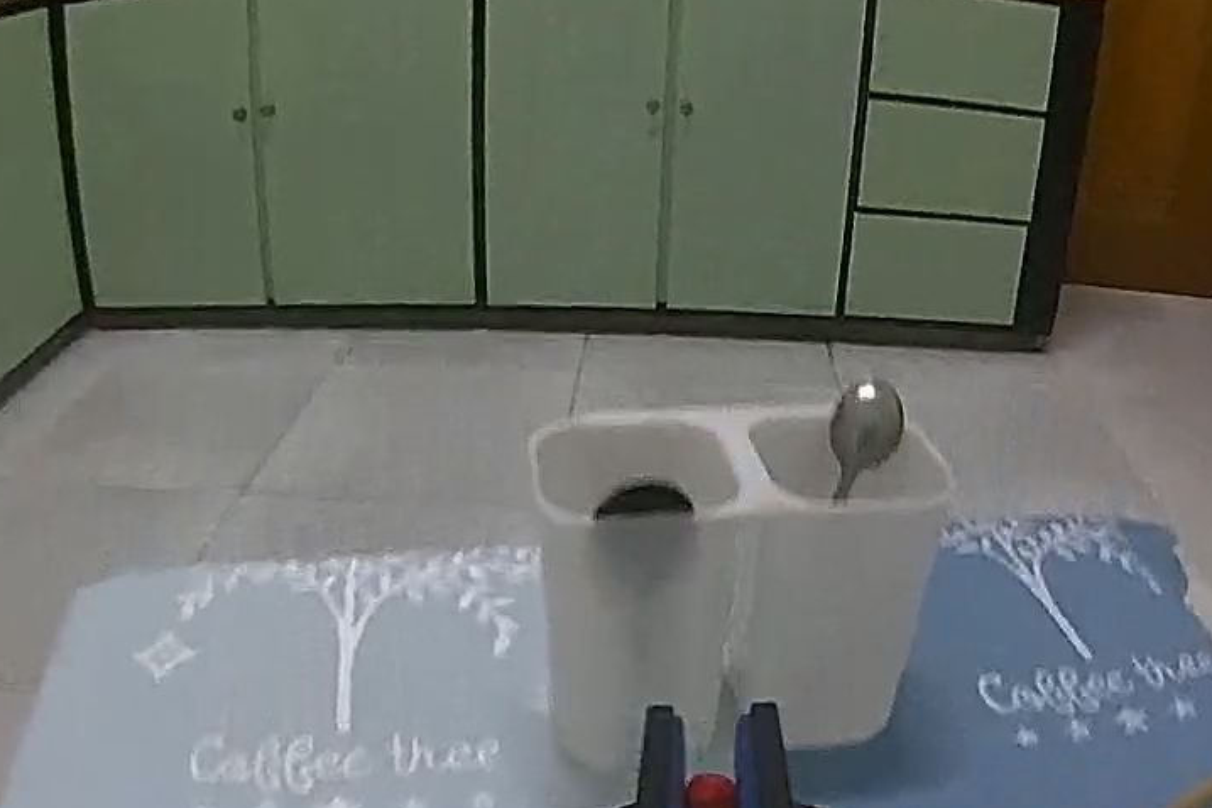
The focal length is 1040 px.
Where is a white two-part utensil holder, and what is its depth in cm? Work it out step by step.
Position in the image: (786, 595)
Edge pixels: (545, 595), (928, 567)
Size in pixels = √((928 - 545)² + (595 - 567)²) = 384 px
Real size ≈ 14.0 cm
Depth = focal length · real size / size in pixels = 1040 · 14.0 / 384 = 37.9 cm
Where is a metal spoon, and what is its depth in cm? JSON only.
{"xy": [871, 411], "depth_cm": 41.5}
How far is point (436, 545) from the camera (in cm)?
142.0
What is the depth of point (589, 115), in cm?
188.8
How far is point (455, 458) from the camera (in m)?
1.631
